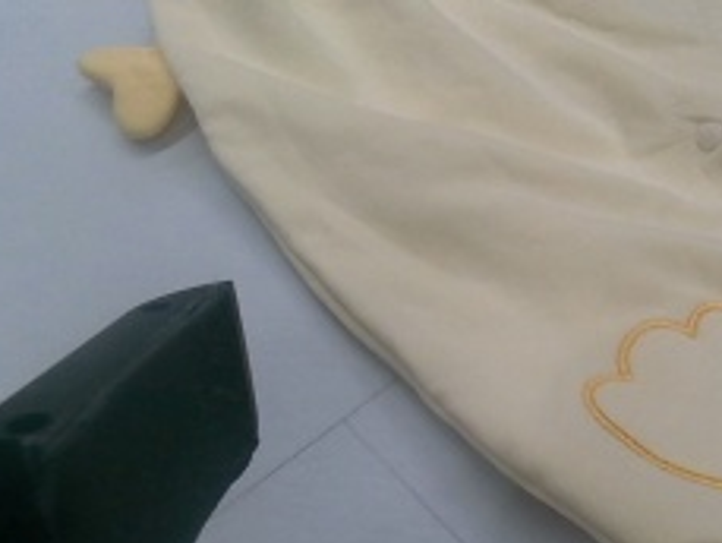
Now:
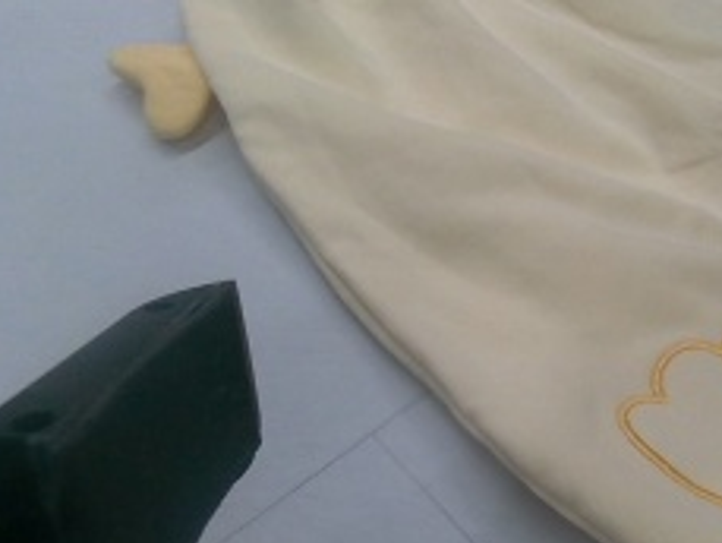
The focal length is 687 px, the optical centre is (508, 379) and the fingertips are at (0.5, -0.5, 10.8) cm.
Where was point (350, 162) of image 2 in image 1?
[317, 156]
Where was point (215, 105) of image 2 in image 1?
[184, 104]
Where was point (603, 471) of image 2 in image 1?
[567, 447]
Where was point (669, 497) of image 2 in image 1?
[633, 470]
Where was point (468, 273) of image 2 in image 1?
[436, 260]
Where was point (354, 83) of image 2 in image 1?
[321, 78]
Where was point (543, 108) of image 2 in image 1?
[510, 98]
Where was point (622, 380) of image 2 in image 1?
[588, 359]
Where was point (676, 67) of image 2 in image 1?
[640, 54]
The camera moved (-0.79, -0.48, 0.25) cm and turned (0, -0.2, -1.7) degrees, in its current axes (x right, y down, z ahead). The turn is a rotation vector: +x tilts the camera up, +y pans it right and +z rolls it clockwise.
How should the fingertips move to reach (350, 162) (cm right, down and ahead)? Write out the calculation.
In image 1: (317, 156)
Lens distortion: small
Without the rotation = (317, 156) rotated by (0, 0.2, 1.7) degrees = (326, 151)
Parallax in x = 326 - 350 = -24 px
Pixels from centre = 326 - 508 = -182 px
Depth = (focal length * move right - pixels from centre * move ahead) / parallax = (687 * (-0.79) - (-182) * 0.25) / (-24) = (-542.73 - (-45.5)) / (-24) = -497.23 / (-24) = 20.7 cm
Right of the camera = (x - centre x) * depth / focal length = (350 - 508) * 20.7 / 687 = -4.8 cm
Down from the camera = (y - centre y) * depth / focal length = (162 - 379) * 20.7 / 687 = -6.5 cm
From the fingertips = (right, down, depth) - fingertips = (-4.8, -6.5, 20.7) - (0.5, -0.5, 10.8) = (-5.3, -6.0, 9.9) cm
Would closing now pinch that exact spot? no
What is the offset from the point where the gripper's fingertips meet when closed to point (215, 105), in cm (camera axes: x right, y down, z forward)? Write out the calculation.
In image 1: (184, 104)
Lens distortion: small
Without the rotation = (184, 104) rotated by (0, 0.2, 1.7) degrees = (195, 95)
Parallax in x = 195 - 215 = -20 px
Pixels from centre = 195 - 508 = -313 px
Depth = (focal length * move right - pixels from centre * move ahead) / parallax = (687 * (-0.79) - (-313) * 0.25) / (-20) = (-542.73 - (-78.25)) / (-20) = -464.48 / (-20) = 23.2 cm
Right of the camera = (x - centre x) * depth / focal length = (215 - 508) * 23.2 / 687 = -9.9 cm
Down from the camera = (y - centre y) * depth / focal length = (105 - 379) * 23.2 / 687 = -9.3 cm
From the fingertips = (right, down, depth) - fingertips = (-9.9, -9.3, 23.2) - (0.5, -0.5, 10.8) = (-10.4, -8.8, 12.4) cm
Would closing now pinch that exact spot? no
